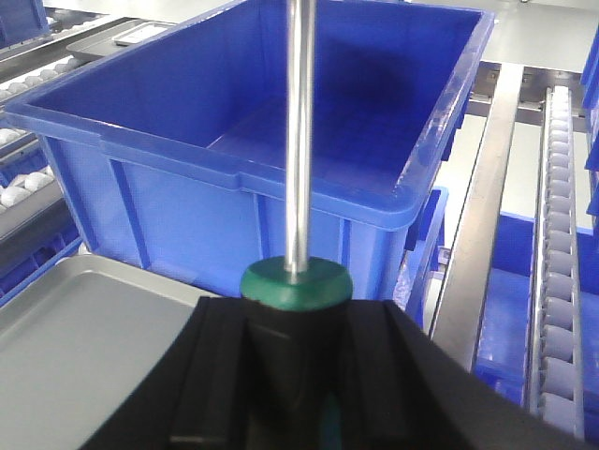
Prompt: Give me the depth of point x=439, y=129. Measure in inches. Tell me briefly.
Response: About 13.8 inches.

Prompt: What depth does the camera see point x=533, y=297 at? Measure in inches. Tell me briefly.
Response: It's 18.3 inches away.

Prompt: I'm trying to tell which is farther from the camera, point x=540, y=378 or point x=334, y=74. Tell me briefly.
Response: The more distant is point x=334, y=74.

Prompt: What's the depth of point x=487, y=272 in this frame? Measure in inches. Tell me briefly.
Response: It's roughly 17.1 inches from the lens.

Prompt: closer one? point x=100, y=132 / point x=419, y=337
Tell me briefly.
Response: The closer one is point x=419, y=337.

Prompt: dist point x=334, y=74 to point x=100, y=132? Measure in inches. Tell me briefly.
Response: About 18.4 inches.

